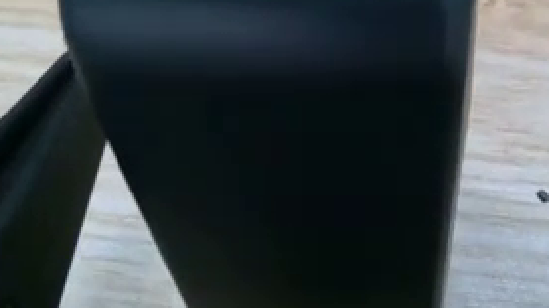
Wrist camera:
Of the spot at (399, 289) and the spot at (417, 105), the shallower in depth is the spot at (417, 105).
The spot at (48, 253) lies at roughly 9.4cm from the camera.
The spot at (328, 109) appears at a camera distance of 5.5cm.
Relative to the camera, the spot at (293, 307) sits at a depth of 8.0cm.
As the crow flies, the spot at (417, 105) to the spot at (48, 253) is 6.2cm.
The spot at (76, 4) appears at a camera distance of 5.5cm.
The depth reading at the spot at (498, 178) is 16.7cm.
